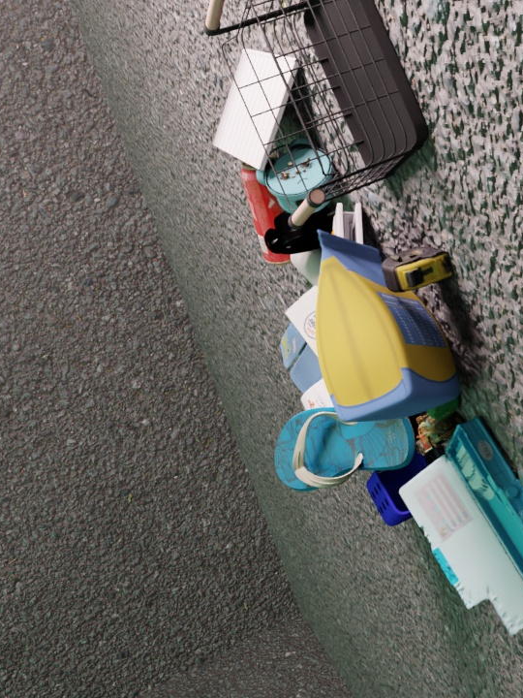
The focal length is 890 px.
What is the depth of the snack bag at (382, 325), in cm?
99.1
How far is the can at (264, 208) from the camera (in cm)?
136.9
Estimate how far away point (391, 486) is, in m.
1.252
